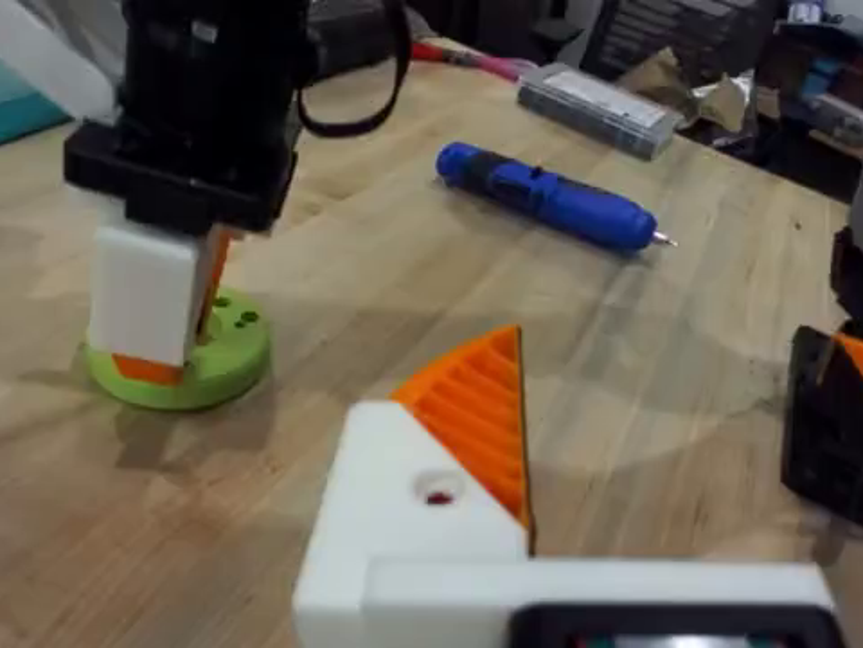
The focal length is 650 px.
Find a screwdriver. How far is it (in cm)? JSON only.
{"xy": [547, 197], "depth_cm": 57.3}
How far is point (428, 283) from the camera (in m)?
0.477
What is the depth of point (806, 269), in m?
0.675
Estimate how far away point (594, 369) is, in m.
0.452
